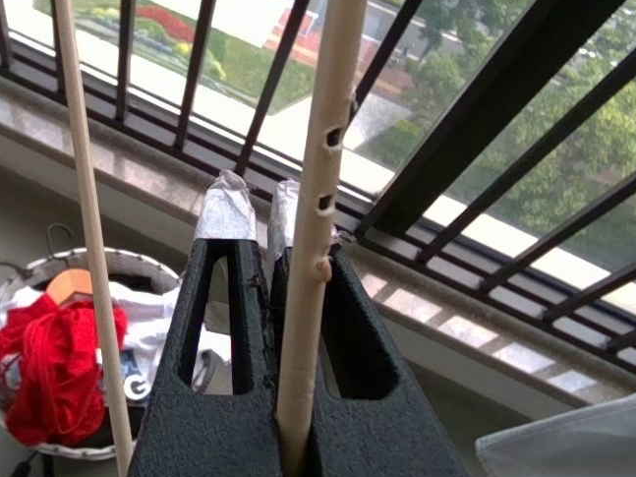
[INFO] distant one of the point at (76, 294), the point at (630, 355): the point at (630, 355)
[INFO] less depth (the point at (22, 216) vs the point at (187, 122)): the point at (187, 122)
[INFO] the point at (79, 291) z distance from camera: 1008 mm
